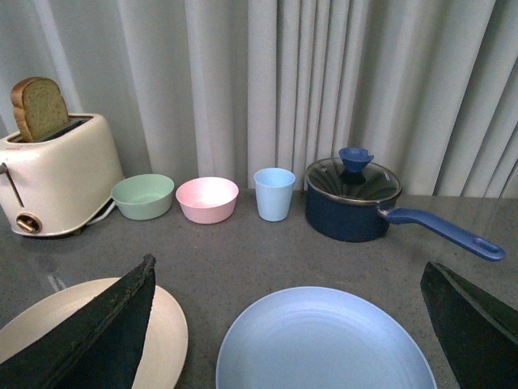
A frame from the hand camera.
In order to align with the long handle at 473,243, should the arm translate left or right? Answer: Right.
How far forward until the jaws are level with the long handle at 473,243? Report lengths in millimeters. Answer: Approximately 252 mm.
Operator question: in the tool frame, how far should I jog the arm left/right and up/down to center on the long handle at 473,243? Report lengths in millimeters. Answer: Right by 267 mm, down by 186 mm.
